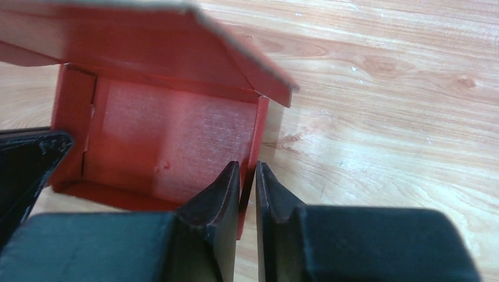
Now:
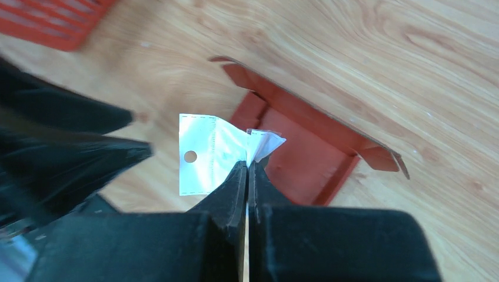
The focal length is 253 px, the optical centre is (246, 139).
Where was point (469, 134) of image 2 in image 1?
[420, 10]
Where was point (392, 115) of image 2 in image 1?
[300, 28]
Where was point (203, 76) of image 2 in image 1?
[15, 86]
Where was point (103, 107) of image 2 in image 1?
moved
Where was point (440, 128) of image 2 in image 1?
[376, 19]
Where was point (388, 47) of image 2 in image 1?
out of view
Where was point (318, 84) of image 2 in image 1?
hidden
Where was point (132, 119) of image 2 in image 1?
out of view
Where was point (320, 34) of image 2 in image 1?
out of view
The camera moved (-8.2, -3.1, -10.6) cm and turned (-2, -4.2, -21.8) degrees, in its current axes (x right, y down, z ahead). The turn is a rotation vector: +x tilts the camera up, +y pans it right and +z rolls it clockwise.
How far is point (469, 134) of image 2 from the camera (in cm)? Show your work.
In image 1: (420, 10)
Lens distortion: small
With the camera's turn undone = (420, 10) rotated by (2, 4.2, 21.8) degrees = (492, 74)
Shift in y = 74 - 134 = -60 px
Pixels from centre = 74 - 139 = -65 px
Depth = (focal length * move down - pixels from centre * move ahead) / shift = (253 * (-3.1) - (-65) * (-10.6)) / (-60) = (-784.3 - 689) / (-60) = -1473.3 / (-60) = 24.6 cm
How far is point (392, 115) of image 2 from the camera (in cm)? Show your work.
In image 1: (300, 28)
Lens distortion: small
With the camera's turn undone = (300, 28) rotated by (2, 4.2, 21.8) degrees = (361, 47)
Shift in y = 47 - 115 = -68 px
Pixels from centre = 47 - 139 = -92 px
Depth = (focal length * move down - pixels from centre * move ahead) / shift = (253 * (-3.1) - (-92) * (-10.6)) / (-68) = (-784.3 - 975.2) / (-68) = -1759.5 / (-68) = 25.9 cm
